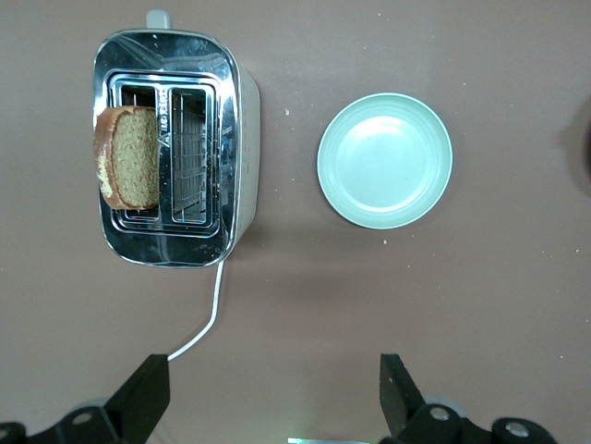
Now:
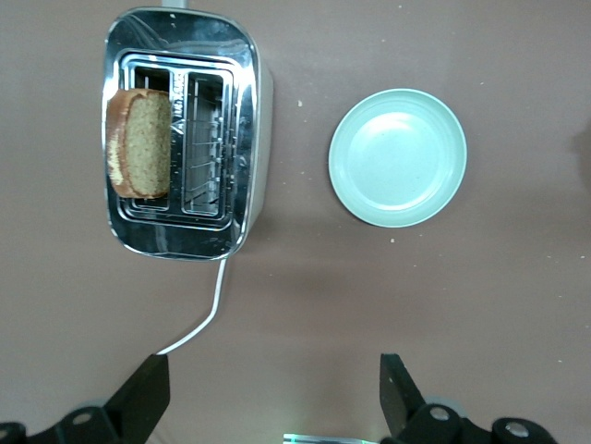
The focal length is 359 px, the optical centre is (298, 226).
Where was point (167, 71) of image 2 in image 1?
[152, 88]
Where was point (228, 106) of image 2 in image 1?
[211, 118]
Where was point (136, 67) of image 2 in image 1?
[123, 86]
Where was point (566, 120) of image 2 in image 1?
[550, 116]
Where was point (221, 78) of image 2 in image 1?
[203, 92]
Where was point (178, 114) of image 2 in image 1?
[164, 128]
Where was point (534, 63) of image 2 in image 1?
[514, 62]
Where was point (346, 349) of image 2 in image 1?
[345, 351]
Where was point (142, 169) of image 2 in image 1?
[132, 182]
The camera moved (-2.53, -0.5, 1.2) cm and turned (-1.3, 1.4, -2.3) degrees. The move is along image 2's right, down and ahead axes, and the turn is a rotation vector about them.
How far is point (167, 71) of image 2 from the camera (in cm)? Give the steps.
In image 1: (152, 88)
Lens distortion: small
With the camera's turn undone = (152, 88) rotated by (1.3, -1.4, 2.3) degrees = (146, 71)
Parallax in x = 146 − 167 = -21 px
Pixels from centre = 146 − 298 = -152 px
Depth = (focal length × move right − pixels from centre × move ahead) / parallax = (359 × (-2.53) − (-152) × 1.2) / (-21) = (-908.27 − (-182.4)) / (-21) = -725.87 / (-21) = 34.6 cm
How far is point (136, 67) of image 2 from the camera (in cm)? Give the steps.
In image 1: (123, 86)
Lens distortion: small
With the camera's turn undone = (123, 86) rotated by (1.3, -1.4, 2.3) degrees = (116, 67)
Parallax in x = 116 − 136 = -20 px
Pixels from centre = 116 − 298 = -182 px
Depth = (focal length × move right − pixels from centre × move ahead) / parallax = (359 × (-2.53) − (-182) × 1.2) / (-20) = (-908.27 − (-218.4)) / (-20) = -689.87 / (-20) = 34.5 cm
